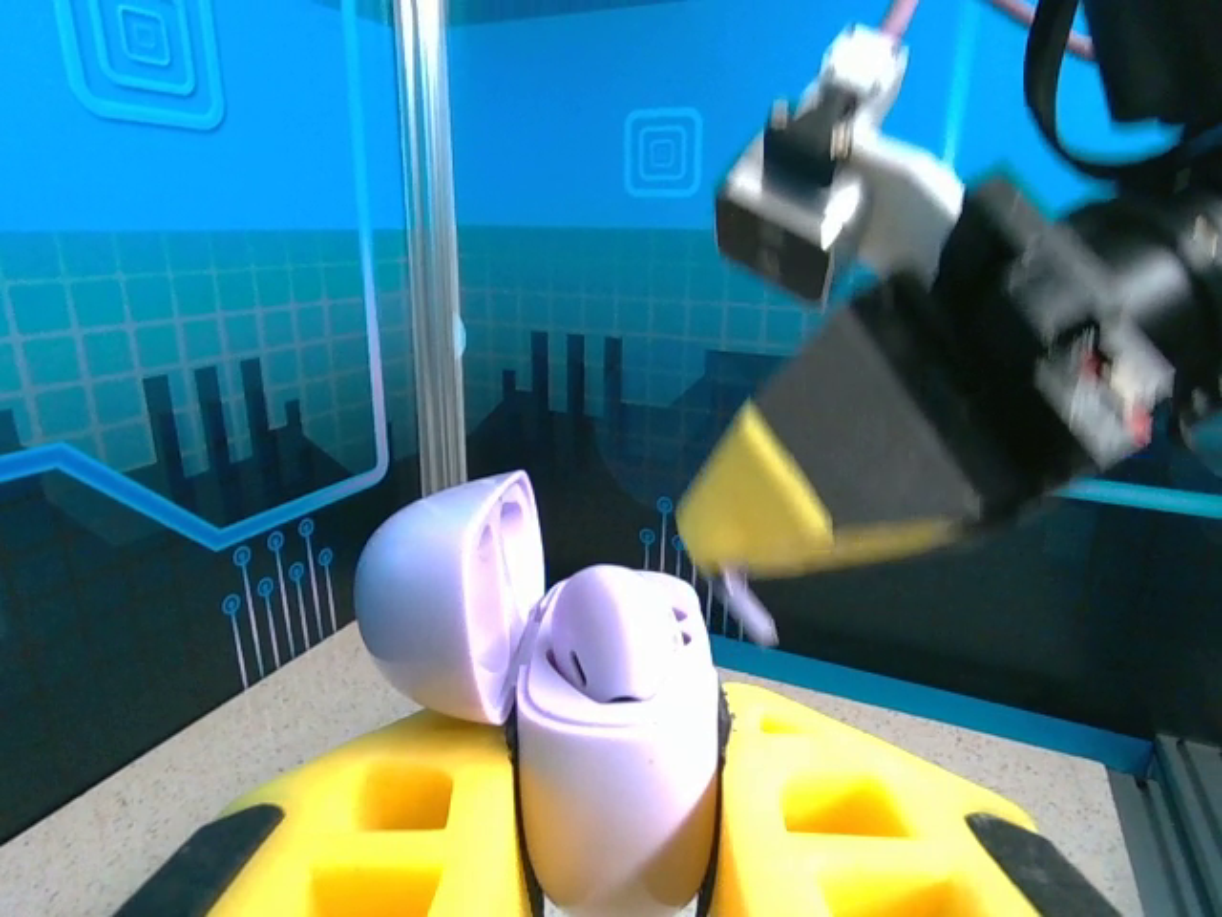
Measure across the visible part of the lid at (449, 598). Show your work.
Physical span ≈ 2.4 cm
Opposite edges: (449, 490), (449, 715)
Apparent span = 715 − 490 = 225 px
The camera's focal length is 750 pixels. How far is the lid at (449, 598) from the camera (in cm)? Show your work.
Depth = focal length × physical span / apparent span = 750 × 2.4 / 225 = 8.0 cm
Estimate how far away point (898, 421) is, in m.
0.169
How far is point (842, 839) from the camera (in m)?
0.062
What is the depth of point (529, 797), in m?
0.071
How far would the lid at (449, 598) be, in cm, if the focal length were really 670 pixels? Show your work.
Depth = focal length × physical span / apparent span = 670 × 2.4 / 225 = 7.1 cm
